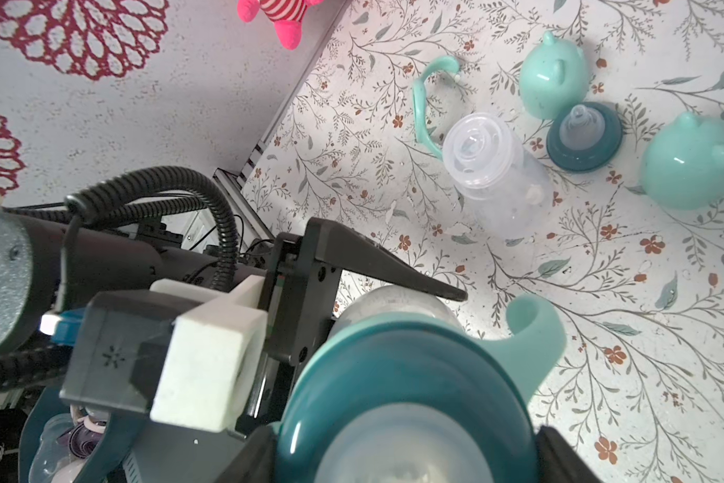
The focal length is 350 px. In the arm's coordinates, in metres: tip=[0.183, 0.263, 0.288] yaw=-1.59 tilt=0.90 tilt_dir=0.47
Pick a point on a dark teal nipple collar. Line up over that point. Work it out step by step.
Dark teal nipple collar: at (397, 370)
Spot straight below the gripper: (408, 450)
Gap right in the image ≈ 0.010 m, ignoring height (the point only appears left of the landing spot because of the viewpoint)
Gap up in the image ≈ 0.020 m
Image right, in the arm's axes = (cos(yaw), sin(yaw)) = (cos(-1.59), sin(-1.59)) = (-0.019, -1.000)
Image up, in the arm's axes = (-sin(yaw), cos(yaw)) = (1.000, -0.019)
Move = gap right × image right + gap up × image up = 0.010 × (-0.019, -1.000) + 0.020 × (1.000, -0.019) = (0.020, -0.010) m
Goal = tip + move = (0.183, 0.263) + (0.020, -0.010) = (0.203, 0.253) m
Distance to move = √(0.020² + (-0.010)²) = 0.022 m
Lined up to begin with (within 0.02 m)? 0.022 ≥ 0.02, so no
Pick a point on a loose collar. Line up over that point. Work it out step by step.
Loose collar: at (585, 138)
Spot straight below the gripper: (408, 450)
Gap right in the image ≈ 0.050 m
Gap up in the image ≈ 0.212 m
Image right, in the arm's axes = (cos(yaw), sin(yaw)) = (cos(-1.59), sin(-1.59)) = (-0.019, -1.000)
Image up, in the arm's axes = (-sin(yaw), cos(yaw)) = (1.000, -0.019)
Move = gap right × image right + gap up × image up = 0.050 × (-0.019, -1.000) + 0.212 × (1.000, -0.019) = (0.211, -0.054) m
Goal = tip + move = (0.183, 0.263) + (0.211, -0.054) = (0.394, 0.209) m
Distance to move = √(0.211² + (-0.054)²) = 0.218 m
Lined up to begin with (within 0.02 m)? 0.218 ≥ 0.02, so no
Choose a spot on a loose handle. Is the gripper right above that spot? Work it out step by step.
Loose handle: at (420, 100)
Spot straight below the gripper: (408, 450)
Gap right in the image ≈ -0.105 m, ignoring height (the point only appears right of the landing spot because of the viewpoint)
Gap up in the image ≈ 0.286 m
Image right, in the arm's axes = (cos(yaw), sin(yaw)) = (cos(-1.59), sin(-1.59)) = (-0.019, -1.000)
Image up, in the arm's axes = (-sin(yaw), cos(yaw)) = (1.000, -0.019)
Move = gap right × image right + gap up × image up = -0.105 × (-0.019, -1.000) + 0.286 × (1.000, -0.019) = (0.288, 0.100) m
Goal = tip + move = (0.183, 0.263) + (0.288, 0.100) = (0.471, 0.363) m
Distance to move = √(0.288² + 0.100²) = 0.305 m
Lined up (within 0.02 m)? 0.305 ≥ 0.02, so no
